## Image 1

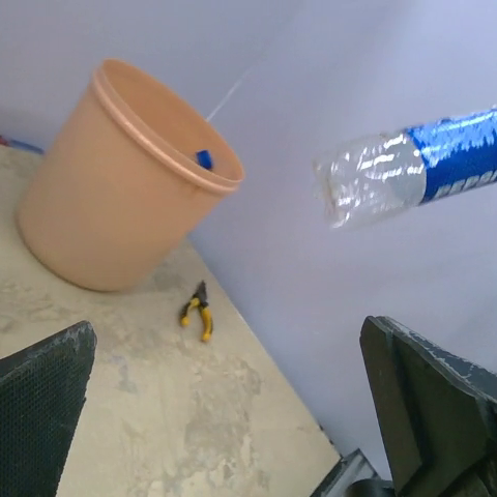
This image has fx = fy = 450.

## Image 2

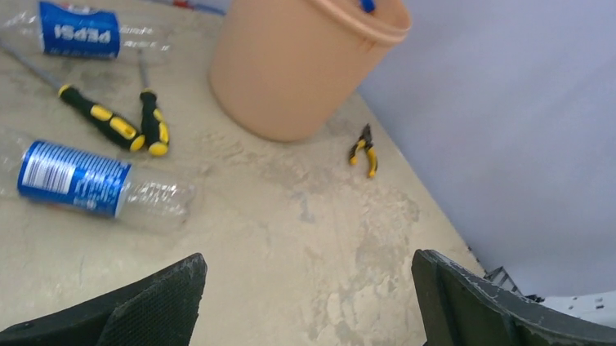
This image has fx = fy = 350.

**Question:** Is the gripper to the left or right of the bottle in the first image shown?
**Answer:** Left

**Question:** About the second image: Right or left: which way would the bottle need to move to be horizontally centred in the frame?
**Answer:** Right

